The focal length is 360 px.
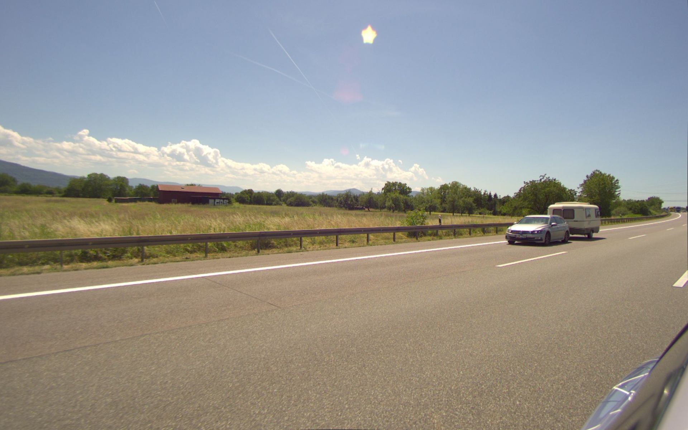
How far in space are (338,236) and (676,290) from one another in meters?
13.4

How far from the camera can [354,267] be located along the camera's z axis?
31.2ft

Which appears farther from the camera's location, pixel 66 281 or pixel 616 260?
pixel 616 260

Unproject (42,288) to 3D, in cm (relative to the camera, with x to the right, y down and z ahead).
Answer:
(-571, 144, 683)

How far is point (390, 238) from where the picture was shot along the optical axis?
2112 centimetres

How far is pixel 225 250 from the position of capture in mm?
14382

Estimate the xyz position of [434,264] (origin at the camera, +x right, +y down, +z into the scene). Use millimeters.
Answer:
(2686, 1465, 10039)

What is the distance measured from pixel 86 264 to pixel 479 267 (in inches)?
442

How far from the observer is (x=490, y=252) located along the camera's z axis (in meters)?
13.3

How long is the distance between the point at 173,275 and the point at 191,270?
1.97 ft

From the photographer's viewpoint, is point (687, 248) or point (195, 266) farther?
point (687, 248)

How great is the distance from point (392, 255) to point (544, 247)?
7185mm

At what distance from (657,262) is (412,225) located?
10221 mm

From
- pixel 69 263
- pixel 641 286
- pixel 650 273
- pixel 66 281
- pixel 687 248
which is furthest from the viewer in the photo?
pixel 687 248

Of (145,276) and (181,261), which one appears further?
(181,261)

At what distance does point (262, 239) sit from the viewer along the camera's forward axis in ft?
50.9

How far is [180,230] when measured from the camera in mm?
13901

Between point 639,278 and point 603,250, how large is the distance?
6.98m

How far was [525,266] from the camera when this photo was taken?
9.71 metres

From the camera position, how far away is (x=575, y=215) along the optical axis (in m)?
20.6

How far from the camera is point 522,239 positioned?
18572mm

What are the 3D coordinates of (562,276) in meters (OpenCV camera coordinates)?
(5.08, 1.44, 8.09)

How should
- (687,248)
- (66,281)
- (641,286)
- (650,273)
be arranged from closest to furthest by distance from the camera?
(641,286) → (66,281) → (650,273) → (687,248)
